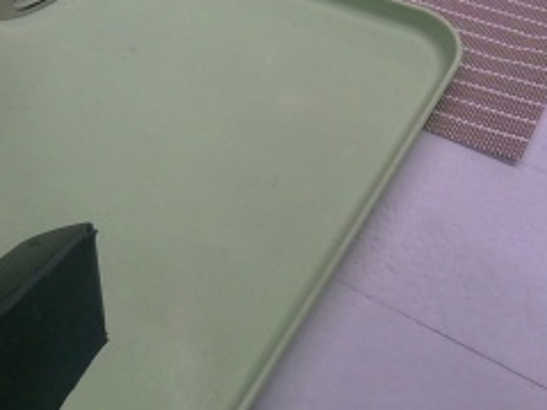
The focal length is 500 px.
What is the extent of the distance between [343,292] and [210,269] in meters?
0.055

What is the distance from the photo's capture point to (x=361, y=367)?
0.180m

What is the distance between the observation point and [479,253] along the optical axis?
0.199 m

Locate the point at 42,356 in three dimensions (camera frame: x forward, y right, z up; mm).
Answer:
(72, -34, -22)

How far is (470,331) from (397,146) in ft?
0.292

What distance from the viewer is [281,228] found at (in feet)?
0.695

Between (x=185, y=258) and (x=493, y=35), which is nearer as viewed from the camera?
(x=185, y=258)

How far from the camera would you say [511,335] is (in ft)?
0.592

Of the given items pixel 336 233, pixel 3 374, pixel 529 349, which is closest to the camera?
pixel 3 374

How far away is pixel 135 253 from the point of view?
0.694 ft

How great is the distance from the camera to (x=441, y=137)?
0.762ft

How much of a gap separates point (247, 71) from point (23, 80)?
12.5cm

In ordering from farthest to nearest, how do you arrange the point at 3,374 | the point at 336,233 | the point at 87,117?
the point at 87,117 > the point at 336,233 > the point at 3,374

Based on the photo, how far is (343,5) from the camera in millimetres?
282

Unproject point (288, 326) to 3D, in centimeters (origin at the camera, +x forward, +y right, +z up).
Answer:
(18.7, 0.6, -4.6)

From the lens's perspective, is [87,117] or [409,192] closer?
[409,192]

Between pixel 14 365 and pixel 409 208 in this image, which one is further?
pixel 409 208

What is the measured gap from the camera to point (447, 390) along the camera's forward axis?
173mm

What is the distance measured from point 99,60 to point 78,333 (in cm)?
23.3

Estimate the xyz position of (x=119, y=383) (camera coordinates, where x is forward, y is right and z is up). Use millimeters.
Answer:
(182, -56, -66)

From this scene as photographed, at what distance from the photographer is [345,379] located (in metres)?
0.178

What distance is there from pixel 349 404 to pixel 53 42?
25.7 centimetres

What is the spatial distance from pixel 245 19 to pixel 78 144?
0.118m
